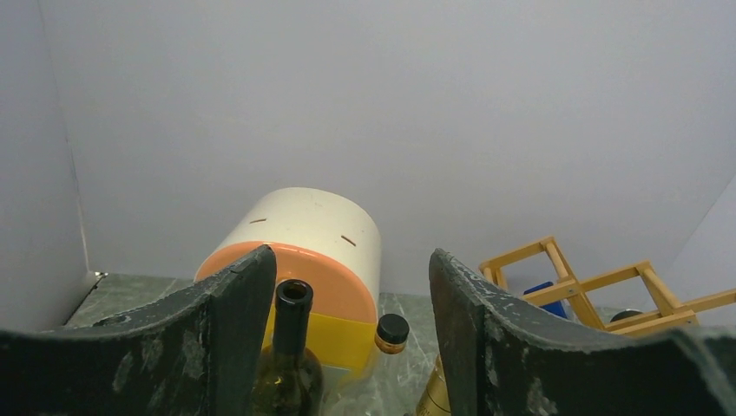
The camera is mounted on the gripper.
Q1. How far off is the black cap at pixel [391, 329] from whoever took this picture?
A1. 33.0cm.

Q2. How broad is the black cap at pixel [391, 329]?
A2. 2.8cm.

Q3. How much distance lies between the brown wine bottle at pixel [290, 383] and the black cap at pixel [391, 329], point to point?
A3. 9.9cm.

